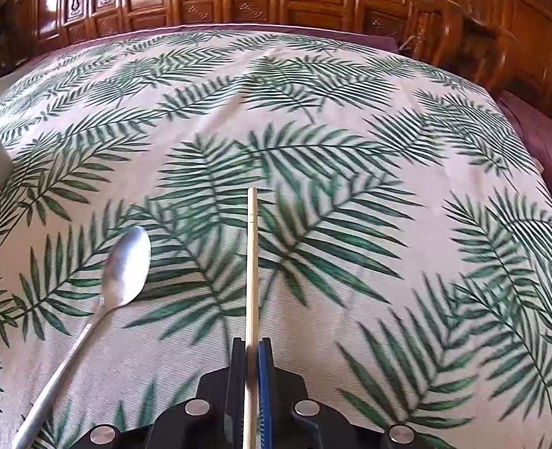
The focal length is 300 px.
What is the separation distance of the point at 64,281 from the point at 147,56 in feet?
1.331

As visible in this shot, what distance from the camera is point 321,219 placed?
7.10 inches

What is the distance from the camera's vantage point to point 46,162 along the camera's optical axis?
22.3cm

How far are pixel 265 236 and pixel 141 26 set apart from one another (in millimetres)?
1391

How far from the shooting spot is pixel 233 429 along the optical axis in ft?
0.215

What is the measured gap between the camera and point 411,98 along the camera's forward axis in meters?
0.314

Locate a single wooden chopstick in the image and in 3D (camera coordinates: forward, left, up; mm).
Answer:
[251,256], at (150, 12, -16)

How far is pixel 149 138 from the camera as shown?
235 mm

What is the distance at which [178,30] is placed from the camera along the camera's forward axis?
0.917 meters

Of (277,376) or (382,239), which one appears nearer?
(277,376)

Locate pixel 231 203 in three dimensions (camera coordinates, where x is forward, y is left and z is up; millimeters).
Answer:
(186, 27, 13)

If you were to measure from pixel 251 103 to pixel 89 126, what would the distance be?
16.6 centimetres

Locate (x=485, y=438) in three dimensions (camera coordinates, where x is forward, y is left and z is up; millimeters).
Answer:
(97, -112, -101)

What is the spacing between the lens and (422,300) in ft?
0.487

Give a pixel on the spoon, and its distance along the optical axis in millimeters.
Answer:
(122,271), 144 millimeters

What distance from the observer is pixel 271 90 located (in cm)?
29.4

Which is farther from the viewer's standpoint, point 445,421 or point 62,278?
point 62,278

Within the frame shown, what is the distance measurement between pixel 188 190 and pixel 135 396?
5.12 inches

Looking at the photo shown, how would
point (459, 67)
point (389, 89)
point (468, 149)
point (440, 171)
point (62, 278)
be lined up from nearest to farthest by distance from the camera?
point (62, 278) < point (440, 171) < point (468, 149) < point (389, 89) < point (459, 67)
